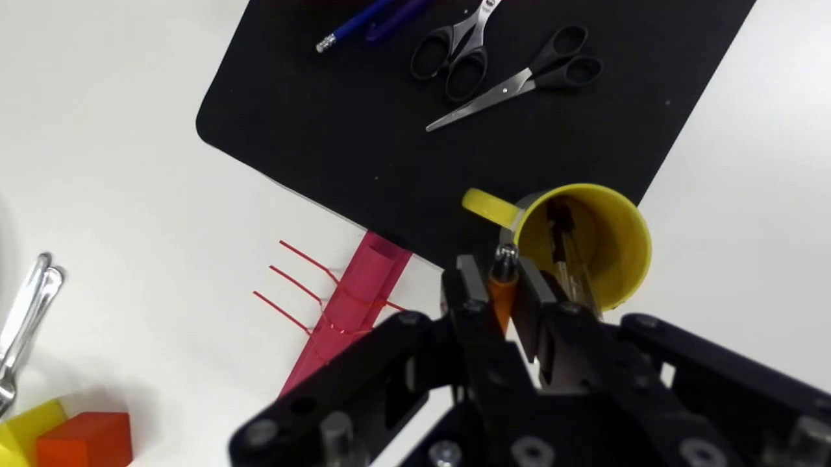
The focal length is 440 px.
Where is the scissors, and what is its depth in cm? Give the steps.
Location: (428, 63)
Edge pixels: (422, 39), (486, 52)
Apparent span = sqrt((486 - 422)**2 + (52 - 39)**2) = 65 px
Real span ~ 5.3 cm
Distance from the camera = focal length * real span / apparent span = 440 * 5.3 / 65 = 35.9 cm
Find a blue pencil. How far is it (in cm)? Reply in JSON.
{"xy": [356, 21], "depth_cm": 36.6}
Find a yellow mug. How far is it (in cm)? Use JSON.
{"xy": [613, 240], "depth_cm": 31.4}
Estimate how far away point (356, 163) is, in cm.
38.0
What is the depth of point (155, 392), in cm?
41.8
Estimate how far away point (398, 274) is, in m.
0.383
